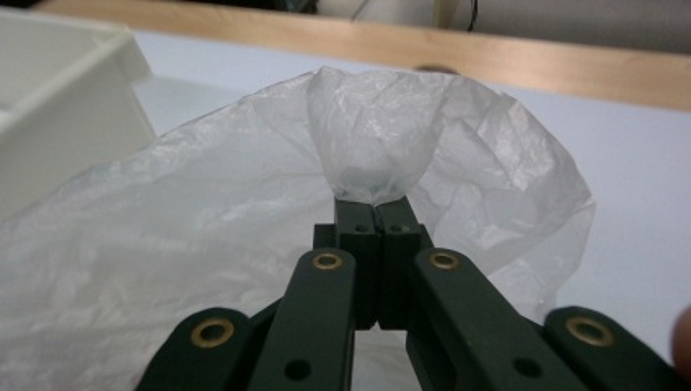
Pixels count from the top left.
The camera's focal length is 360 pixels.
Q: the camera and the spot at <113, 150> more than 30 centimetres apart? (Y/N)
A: N.
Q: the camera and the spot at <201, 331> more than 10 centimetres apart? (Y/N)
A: N.
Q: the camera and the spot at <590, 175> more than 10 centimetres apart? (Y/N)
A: Y.
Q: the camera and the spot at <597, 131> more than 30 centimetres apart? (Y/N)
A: N.
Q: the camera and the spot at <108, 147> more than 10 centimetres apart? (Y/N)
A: Y.
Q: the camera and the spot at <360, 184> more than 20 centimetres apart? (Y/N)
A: N.
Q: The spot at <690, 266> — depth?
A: 16.6 centimetres.
